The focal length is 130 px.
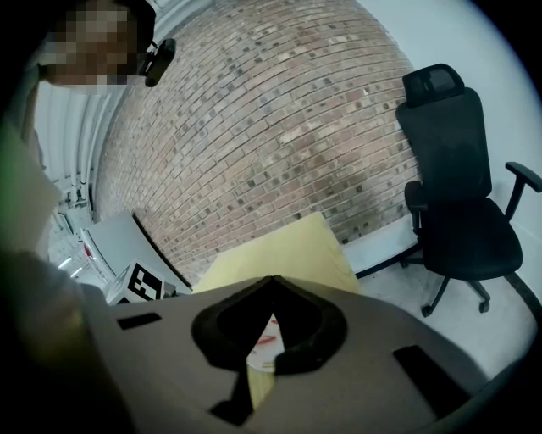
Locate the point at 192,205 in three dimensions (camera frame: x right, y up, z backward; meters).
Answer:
(-0.590, 0.048, -0.829)

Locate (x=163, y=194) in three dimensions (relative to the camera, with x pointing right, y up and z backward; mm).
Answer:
(-893, 142, -827)

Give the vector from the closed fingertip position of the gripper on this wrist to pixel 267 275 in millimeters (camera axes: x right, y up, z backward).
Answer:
(-13, -129, -239)

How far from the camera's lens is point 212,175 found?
28.50 inches

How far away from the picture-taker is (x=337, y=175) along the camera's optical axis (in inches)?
24.98

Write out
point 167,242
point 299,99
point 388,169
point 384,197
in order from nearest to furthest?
1. point 299,99
2. point 388,169
3. point 384,197
4. point 167,242

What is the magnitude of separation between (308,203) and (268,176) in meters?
0.274

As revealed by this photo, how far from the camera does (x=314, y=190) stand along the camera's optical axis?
683 mm

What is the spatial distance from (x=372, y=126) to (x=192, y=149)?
104.7cm

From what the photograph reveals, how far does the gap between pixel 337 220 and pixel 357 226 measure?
152 mm

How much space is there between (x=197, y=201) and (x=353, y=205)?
3.315 ft

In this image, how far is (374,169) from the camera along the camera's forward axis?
1.917 ft

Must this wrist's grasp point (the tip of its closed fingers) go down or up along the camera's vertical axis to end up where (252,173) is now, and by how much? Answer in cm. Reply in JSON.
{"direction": "up", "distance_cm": 27.2}

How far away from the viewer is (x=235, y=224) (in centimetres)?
83.8

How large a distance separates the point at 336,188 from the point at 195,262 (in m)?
1.341

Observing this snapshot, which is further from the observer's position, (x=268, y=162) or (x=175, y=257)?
(x=175, y=257)

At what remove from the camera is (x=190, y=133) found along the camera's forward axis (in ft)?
2.074

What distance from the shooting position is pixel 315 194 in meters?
0.691

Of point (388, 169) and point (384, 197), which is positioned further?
point (384, 197)

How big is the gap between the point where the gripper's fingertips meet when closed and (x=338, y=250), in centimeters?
24.5

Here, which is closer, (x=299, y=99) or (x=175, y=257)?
(x=299, y=99)

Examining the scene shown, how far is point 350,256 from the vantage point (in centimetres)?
78.4

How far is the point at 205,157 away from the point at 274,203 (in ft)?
1.673

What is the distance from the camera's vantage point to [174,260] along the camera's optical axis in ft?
3.741

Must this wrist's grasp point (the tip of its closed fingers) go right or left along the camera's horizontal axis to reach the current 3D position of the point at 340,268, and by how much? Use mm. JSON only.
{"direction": "right", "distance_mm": 148}

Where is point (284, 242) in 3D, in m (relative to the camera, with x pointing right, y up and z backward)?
(0.039, -0.112, -0.457)

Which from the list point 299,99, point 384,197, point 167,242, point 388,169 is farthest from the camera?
point 167,242
